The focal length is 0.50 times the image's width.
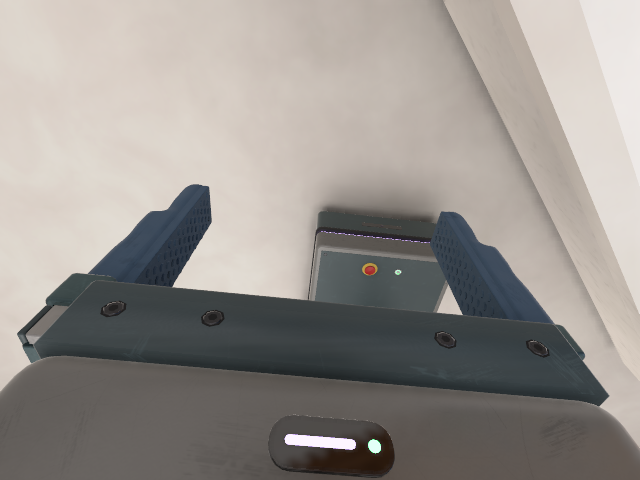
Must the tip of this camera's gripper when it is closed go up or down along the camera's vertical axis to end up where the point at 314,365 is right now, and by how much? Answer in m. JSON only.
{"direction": "down", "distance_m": 0.036}

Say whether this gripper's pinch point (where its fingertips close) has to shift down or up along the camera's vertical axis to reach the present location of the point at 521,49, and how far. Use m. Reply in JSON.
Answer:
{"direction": "up", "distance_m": 0.149}

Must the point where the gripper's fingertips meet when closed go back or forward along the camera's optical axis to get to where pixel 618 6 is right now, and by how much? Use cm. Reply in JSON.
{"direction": "forward", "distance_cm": 8.6}

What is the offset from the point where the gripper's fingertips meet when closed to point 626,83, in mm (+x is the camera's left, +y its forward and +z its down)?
(-254, 113, -119)

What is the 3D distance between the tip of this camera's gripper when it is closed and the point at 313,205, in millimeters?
1055

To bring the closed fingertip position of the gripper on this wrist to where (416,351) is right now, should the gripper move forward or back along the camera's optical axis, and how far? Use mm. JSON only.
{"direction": "back", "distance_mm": 95}

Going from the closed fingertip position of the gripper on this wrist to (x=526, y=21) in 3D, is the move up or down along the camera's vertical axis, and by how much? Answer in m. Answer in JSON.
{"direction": "up", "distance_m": 0.157}

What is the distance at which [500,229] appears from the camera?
49.02 inches

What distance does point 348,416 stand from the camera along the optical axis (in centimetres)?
5.5

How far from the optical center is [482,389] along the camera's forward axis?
64 millimetres

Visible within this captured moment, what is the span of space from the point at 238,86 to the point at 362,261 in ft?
2.145

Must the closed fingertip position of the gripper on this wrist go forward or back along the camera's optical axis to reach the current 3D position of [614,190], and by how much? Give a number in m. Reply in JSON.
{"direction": "forward", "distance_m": 0.164}

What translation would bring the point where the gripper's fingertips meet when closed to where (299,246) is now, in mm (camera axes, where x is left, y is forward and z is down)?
(83, 1147, 37)

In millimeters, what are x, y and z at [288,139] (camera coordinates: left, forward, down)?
(103, 1085, -330)

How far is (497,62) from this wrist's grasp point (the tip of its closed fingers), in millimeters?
808

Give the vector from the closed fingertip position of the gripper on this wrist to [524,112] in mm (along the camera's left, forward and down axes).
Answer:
(-481, 618, -290)

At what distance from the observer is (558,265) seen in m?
1.326

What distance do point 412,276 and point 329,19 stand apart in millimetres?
782

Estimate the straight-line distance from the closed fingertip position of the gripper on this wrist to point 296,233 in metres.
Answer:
1.119

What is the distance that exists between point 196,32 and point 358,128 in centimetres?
53.9
